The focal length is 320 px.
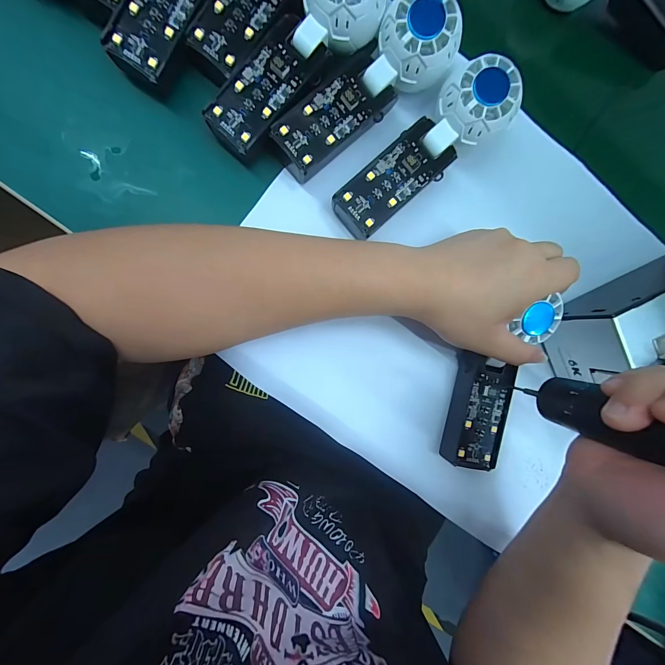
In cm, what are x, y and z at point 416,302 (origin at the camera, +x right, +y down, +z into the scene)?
(5.9, -2.1, 22.4)

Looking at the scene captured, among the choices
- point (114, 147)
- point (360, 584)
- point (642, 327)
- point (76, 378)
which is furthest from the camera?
point (360, 584)

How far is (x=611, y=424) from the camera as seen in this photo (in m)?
0.171

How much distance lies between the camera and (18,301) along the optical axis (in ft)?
0.548

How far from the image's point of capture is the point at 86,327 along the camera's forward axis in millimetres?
190

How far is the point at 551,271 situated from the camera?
0.755 feet

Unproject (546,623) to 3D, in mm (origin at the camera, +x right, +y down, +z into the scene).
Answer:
(145, 197, 215)

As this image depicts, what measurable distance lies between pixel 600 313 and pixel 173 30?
389mm

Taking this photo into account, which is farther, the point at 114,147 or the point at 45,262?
the point at 114,147

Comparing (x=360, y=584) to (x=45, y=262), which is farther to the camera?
(x=360, y=584)

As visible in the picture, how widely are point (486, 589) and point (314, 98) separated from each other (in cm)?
43.1

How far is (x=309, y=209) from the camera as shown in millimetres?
279

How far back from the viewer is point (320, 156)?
25.9cm

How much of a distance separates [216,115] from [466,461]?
34.7 centimetres

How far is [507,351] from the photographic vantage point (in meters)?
0.248

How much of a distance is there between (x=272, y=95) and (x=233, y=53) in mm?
45

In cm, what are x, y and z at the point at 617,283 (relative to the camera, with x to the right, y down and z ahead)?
(28.4, -4.9, 31.6)

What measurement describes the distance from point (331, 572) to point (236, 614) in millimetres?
115

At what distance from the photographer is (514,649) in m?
0.233

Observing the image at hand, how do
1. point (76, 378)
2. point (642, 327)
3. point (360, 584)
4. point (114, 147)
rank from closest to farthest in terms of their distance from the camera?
point (76, 378)
point (642, 327)
point (114, 147)
point (360, 584)

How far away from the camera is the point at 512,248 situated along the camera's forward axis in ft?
0.757

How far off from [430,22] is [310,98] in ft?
0.340

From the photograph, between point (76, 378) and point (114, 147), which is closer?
point (76, 378)
